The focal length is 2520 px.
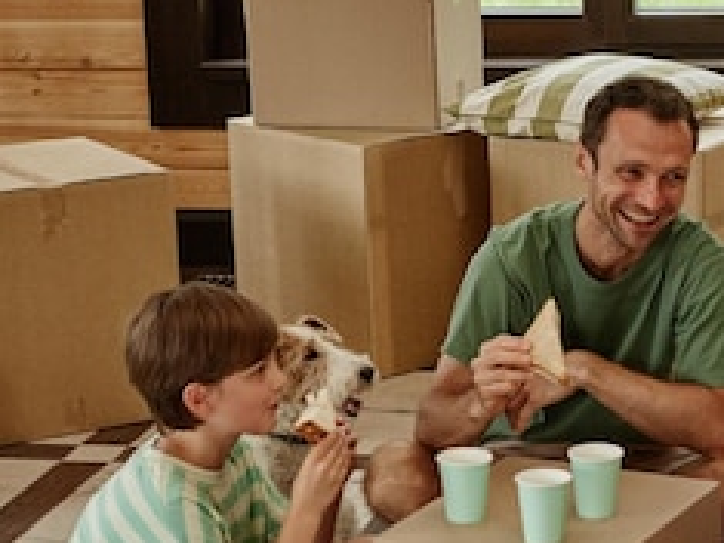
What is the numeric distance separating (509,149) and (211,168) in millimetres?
1152

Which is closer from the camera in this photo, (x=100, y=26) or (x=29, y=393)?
(x=29, y=393)

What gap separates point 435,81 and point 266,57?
36cm

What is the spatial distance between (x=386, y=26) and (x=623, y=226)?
1575 millimetres

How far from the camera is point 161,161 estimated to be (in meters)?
5.92

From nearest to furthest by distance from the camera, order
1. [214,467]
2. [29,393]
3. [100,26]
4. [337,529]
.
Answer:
1. [214,467]
2. [337,529]
3. [29,393]
4. [100,26]

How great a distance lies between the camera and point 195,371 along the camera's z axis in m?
3.06

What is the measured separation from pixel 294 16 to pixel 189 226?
107 cm

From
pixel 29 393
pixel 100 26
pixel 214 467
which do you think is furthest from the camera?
pixel 100 26

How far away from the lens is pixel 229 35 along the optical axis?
5917 millimetres

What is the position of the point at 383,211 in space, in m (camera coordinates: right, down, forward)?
(0.04, -0.12, 4.87)

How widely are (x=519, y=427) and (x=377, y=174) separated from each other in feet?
4.56

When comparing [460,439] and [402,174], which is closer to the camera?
[460,439]

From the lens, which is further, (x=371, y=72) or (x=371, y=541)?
(x=371, y=72)

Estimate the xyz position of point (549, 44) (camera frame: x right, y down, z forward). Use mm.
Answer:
(425, -513, 5696)

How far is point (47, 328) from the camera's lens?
15.1 feet

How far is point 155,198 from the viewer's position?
15.3ft

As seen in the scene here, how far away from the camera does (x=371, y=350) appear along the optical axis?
4930 millimetres

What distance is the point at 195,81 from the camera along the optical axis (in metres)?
5.83

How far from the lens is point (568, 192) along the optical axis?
486cm

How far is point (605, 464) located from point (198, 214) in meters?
2.93

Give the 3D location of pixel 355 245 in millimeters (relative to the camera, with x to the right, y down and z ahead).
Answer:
(-12, -51, 4890)

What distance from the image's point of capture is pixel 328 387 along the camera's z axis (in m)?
3.92
